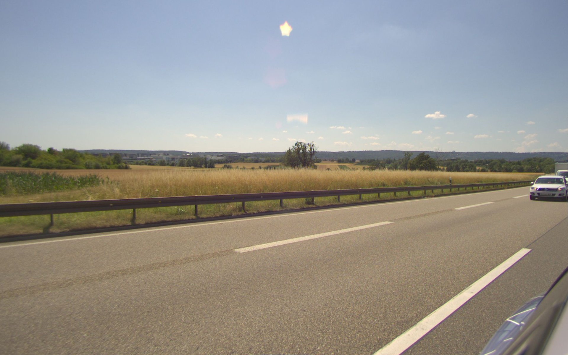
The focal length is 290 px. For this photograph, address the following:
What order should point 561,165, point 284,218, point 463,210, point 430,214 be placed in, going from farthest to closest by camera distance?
point 561,165 > point 463,210 > point 430,214 > point 284,218

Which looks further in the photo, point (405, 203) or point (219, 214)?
point (405, 203)

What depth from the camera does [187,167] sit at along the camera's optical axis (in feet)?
45.0

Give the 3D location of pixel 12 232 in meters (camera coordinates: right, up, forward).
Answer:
(-6.26, -1.32, 6.87)

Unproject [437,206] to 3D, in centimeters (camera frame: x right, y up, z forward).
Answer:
(779, -153, 1459)

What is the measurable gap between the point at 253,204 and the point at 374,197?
834 cm

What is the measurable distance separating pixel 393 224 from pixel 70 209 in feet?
29.6

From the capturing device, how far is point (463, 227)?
8.68 m

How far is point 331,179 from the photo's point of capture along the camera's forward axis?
19.7 meters

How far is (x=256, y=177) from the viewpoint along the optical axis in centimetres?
1618

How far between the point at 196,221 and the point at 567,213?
1452cm

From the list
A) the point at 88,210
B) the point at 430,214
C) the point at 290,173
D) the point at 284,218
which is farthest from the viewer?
the point at 290,173

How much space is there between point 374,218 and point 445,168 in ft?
93.2

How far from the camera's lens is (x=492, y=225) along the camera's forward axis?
9.08 m

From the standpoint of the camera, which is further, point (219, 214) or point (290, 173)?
point (290, 173)

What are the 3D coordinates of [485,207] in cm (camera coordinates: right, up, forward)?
(984, -153, 1409)

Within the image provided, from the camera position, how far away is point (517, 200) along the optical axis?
17973mm

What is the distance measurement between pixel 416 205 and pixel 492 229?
263 inches

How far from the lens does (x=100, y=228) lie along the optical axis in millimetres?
7822

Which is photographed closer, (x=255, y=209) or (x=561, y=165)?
(x=255, y=209)

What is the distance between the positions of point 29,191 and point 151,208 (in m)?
11.3

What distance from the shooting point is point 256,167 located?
64.6 ft

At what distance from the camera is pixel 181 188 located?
13438mm
